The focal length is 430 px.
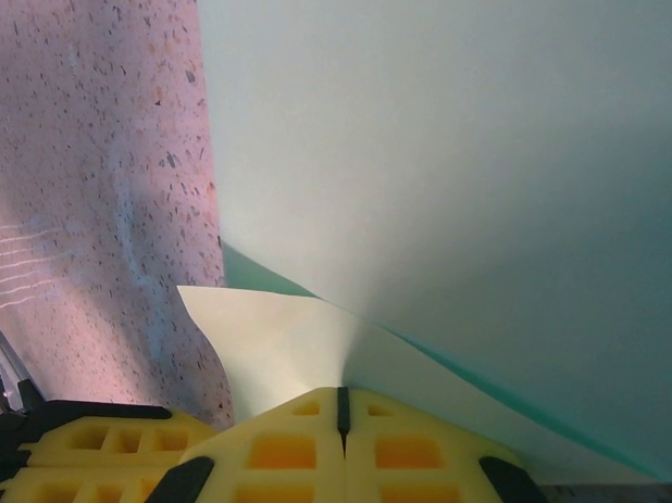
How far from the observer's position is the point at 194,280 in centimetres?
13.2

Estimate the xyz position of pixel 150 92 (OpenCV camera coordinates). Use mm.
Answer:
(-53, -45, 122)

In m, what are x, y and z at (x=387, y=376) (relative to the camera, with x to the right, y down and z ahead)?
(0.010, 0.025, 0.084)

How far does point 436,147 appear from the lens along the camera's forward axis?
6.5 cm

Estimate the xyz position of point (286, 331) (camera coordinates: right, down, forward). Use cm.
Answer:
(-1.2, 1.9, 10.3)

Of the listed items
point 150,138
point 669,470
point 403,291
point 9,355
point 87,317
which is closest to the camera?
point 669,470

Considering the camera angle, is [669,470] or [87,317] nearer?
[669,470]

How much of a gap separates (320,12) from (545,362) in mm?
68

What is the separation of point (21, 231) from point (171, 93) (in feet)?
0.807

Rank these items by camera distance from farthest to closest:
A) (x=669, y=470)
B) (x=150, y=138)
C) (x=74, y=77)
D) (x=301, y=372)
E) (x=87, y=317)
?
(x=87, y=317)
(x=74, y=77)
(x=150, y=138)
(x=301, y=372)
(x=669, y=470)

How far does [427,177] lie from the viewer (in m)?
0.068

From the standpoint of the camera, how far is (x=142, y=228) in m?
0.148

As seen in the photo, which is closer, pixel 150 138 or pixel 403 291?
pixel 403 291

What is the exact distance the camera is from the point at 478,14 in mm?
57

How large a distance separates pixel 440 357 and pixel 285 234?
43 mm

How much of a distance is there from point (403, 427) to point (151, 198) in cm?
10.8

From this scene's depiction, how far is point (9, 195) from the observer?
0.288m

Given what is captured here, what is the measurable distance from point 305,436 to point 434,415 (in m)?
0.024

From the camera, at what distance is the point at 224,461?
0.062 metres

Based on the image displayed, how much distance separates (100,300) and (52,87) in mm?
96

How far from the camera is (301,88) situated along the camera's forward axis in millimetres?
82

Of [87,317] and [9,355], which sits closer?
[87,317]

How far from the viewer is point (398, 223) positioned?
7.4 centimetres
